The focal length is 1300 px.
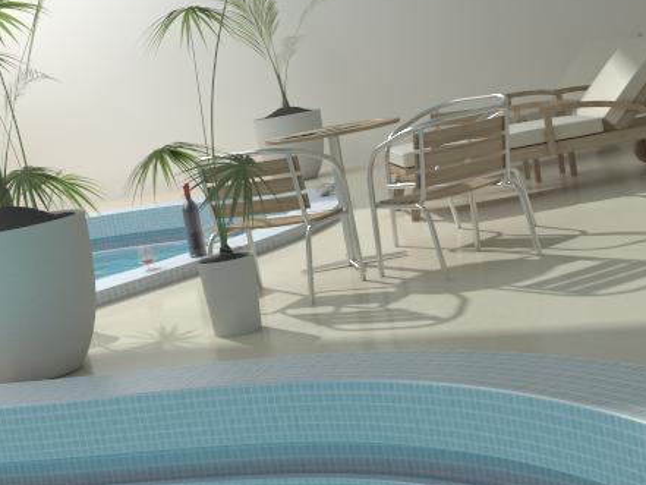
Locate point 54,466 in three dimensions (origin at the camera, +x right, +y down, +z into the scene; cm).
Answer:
(-96, 81, 460)

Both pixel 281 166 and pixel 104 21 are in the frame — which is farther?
pixel 104 21

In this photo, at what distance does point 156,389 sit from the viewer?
439 centimetres

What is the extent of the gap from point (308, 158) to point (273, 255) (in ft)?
15.6

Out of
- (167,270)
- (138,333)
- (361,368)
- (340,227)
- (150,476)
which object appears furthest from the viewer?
(340,227)

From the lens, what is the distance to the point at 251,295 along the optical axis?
18.1 ft

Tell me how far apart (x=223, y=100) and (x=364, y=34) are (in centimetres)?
165

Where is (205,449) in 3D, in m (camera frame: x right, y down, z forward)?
(-0.40, 0.71, 4.46)

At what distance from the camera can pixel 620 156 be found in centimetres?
988

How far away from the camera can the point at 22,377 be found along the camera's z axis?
203 inches

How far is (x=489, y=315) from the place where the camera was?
16.7ft

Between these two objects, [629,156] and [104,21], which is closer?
[629,156]

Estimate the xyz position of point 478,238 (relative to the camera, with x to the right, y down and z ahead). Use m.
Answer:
(0.77, -0.02, 6.65)

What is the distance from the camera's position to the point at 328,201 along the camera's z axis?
946 centimetres

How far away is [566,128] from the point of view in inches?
324

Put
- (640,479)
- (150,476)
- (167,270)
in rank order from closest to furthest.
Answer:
(640,479), (150,476), (167,270)

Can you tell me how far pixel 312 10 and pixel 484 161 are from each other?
291 inches

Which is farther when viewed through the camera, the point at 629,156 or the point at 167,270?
the point at 629,156

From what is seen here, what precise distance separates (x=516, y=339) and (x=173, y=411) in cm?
123

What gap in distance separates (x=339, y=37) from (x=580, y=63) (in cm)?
329

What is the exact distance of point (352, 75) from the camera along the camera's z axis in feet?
43.6

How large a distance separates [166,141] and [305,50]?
1.83 metres

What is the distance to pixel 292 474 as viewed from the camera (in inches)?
170
